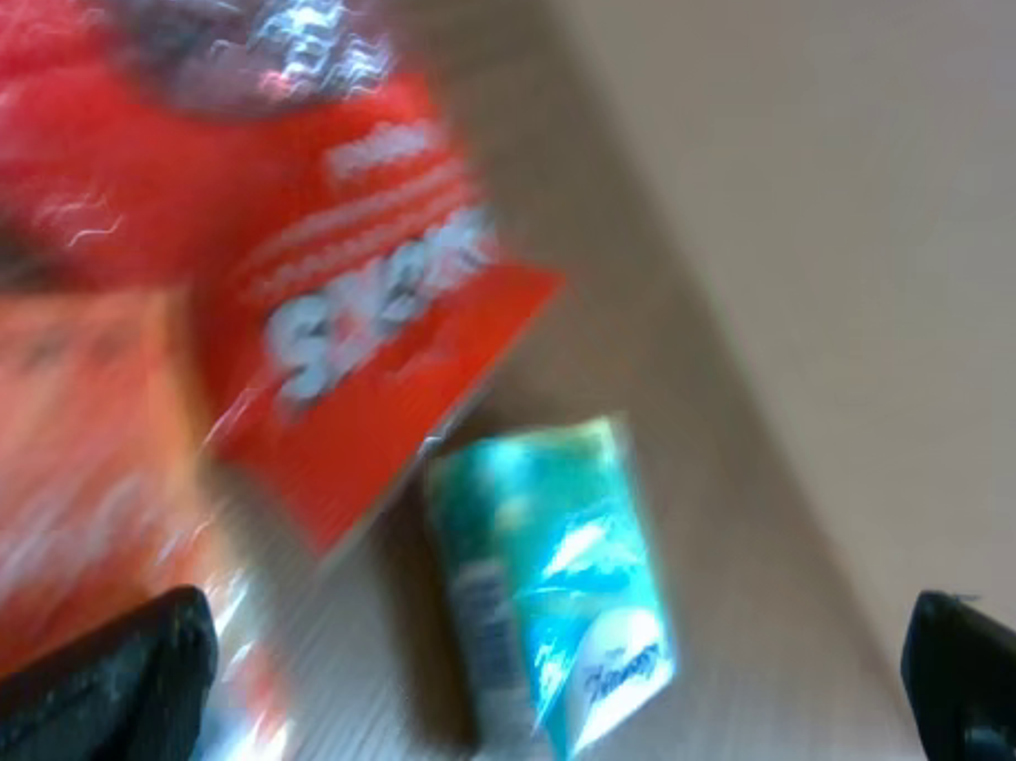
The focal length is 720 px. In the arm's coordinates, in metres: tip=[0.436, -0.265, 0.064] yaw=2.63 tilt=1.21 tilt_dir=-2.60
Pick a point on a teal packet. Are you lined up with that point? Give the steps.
Teal packet: at (553, 593)
Where the gripper would land, going straight down: (251, 662)
Error right in the image ≈ 0.056 m
Error up in the image ≈ 0.019 m
Image right, in the arm's axes = (cos(yaw), sin(yaw)) = (cos(2.63), sin(2.63)) = (-0.872, 0.490)
Image up, in the arm's axes = (-sin(yaw), cos(yaw)) = (-0.490, -0.872)
Move = error right * image right + error up * image up = 0.056 * (-0.872, 0.490) + 0.019 * (-0.490, -0.872) = (-0.058, 0.011) m
New position = tip + move = (0.436, -0.265) + (-0.058, 0.011) = (0.378, -0.254) m
Length of the move = sqrt((-0.058)^2 + 0.011^2) = 0.059 m
Lined up (within 0.02 m)? 0.059 >= 0.02, so no
